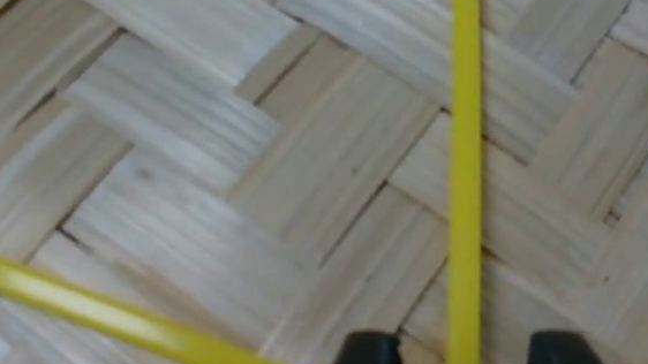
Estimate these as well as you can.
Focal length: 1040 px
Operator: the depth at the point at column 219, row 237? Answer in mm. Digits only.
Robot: 120
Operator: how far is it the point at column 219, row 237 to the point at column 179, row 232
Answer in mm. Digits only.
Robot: 5
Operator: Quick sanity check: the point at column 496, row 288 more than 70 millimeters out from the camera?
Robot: Yep.
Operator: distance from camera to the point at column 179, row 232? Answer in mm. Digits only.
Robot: 120
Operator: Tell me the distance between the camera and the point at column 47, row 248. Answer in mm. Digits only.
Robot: 120
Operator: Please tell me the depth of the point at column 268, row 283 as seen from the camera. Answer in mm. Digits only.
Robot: 118
